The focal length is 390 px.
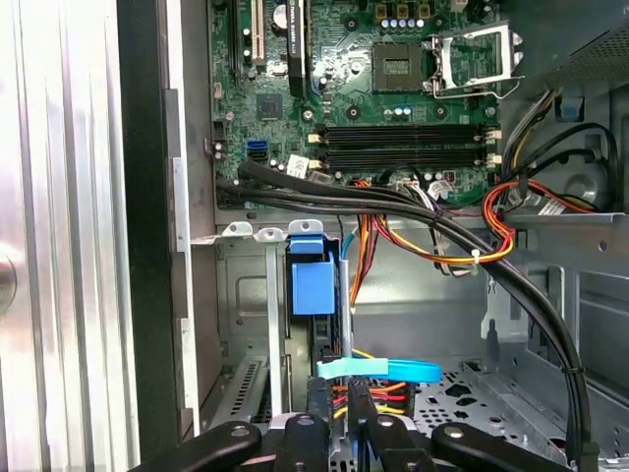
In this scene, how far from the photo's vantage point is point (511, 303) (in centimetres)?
30.0

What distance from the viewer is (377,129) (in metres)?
0.329

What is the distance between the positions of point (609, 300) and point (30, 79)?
0.505 meters

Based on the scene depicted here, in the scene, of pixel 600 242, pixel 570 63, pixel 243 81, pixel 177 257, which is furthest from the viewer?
pixel 243 81

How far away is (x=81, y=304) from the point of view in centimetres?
35.5

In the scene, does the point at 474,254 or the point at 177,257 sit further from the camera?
the point at 474,254

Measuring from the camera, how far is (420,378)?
19.5 cm

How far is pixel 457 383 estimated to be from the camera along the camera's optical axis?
12.97 inches

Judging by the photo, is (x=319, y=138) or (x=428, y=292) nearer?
(x=319, y=138)

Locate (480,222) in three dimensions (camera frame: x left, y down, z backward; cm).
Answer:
(-14.5, -1.5, -34.1)

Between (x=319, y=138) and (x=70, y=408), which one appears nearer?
(x=319, y=138)

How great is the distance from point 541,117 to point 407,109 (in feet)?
0.366

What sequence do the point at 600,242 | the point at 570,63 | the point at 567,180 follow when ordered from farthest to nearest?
the point at 567,180
the point at 570,63
the point at 600,242

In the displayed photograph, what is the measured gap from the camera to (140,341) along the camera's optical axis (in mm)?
179

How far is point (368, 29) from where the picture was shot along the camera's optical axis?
0.328 m

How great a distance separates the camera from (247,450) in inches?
3.88

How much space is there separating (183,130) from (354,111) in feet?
0.609

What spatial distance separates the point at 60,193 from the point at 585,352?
1.516 feet

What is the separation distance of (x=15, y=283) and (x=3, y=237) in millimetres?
43

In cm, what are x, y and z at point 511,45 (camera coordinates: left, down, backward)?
(-15.8, -15.6, -30.9)

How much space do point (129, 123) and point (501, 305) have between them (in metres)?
0.281

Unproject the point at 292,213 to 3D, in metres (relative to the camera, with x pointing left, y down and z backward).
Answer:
(0.020, -0.023, -0.342)

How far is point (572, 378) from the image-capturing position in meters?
0.222
